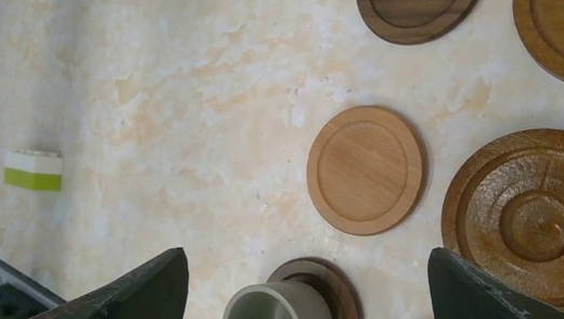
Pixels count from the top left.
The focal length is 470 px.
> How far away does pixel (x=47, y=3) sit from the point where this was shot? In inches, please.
23.6 inches or so.
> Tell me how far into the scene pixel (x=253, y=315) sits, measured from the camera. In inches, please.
Pixel (x=253, y=315) sits about 12.8 inches away.
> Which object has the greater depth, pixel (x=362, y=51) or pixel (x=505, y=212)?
Pixel (x=362, y=51), I'd say.
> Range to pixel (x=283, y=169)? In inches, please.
Estimated at 14.6 inches.
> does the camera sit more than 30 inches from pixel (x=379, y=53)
nope
